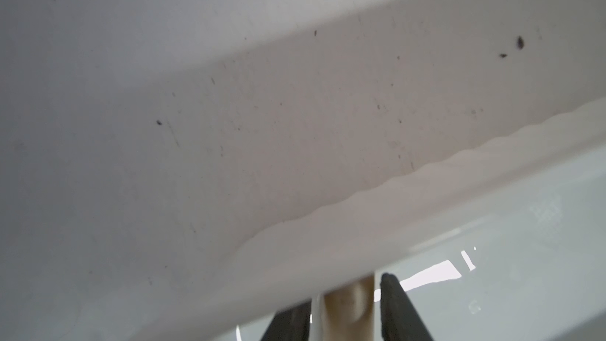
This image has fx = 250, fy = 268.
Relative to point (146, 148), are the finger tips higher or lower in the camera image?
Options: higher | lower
lower
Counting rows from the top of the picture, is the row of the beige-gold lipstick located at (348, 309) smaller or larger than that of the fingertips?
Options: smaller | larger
larger
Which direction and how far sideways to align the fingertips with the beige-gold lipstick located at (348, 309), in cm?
0.5 cm right
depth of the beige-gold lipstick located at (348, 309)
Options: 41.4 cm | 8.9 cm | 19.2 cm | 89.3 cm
8.9 cm
